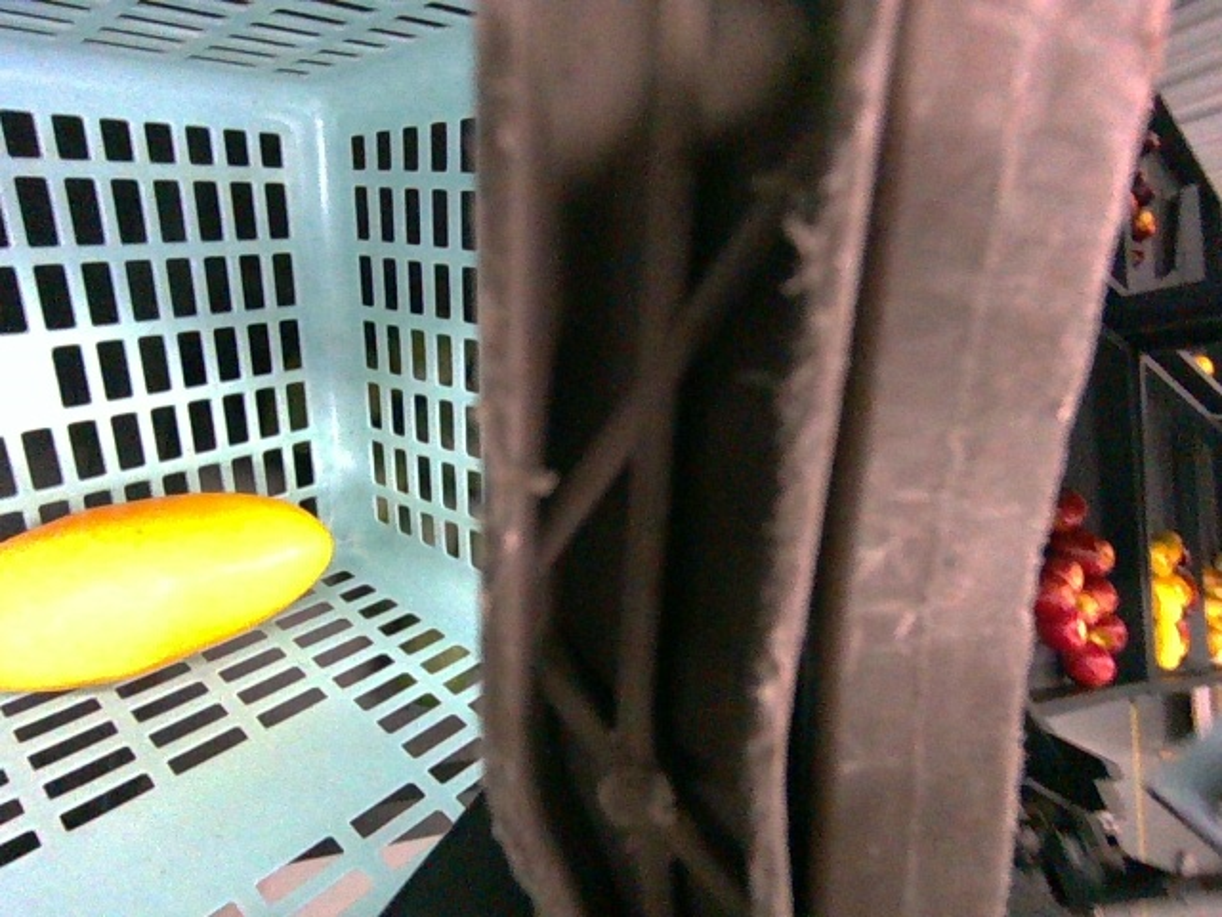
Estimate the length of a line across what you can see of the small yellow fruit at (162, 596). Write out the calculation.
Actual size ~ 5.6 cm
Edge pixels: (146, 501), (174, 659)
Size in pixels = sqrt((174 - 146)**2 + (659 - 501)**2) = 160 px
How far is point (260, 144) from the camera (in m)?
0.284
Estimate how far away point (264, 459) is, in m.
0.320
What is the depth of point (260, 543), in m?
0.276
